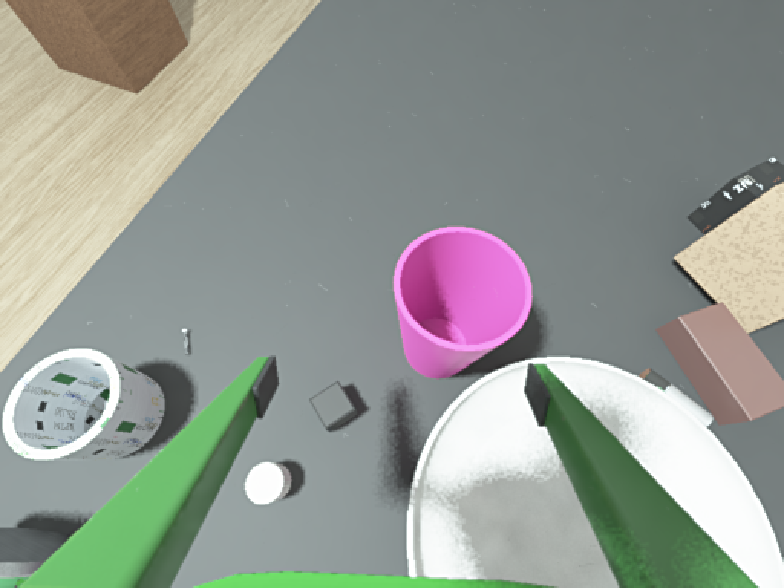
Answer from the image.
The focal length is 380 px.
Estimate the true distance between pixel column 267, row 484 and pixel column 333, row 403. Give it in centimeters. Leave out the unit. 6.3
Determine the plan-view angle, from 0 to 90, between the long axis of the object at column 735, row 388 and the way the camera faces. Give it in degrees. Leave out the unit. 21
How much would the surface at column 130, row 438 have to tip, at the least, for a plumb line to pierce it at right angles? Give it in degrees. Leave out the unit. 87
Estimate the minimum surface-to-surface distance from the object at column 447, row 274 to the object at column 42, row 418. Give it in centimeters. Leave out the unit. 17.4
